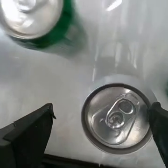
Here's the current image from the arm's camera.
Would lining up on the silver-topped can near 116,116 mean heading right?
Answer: Yes.
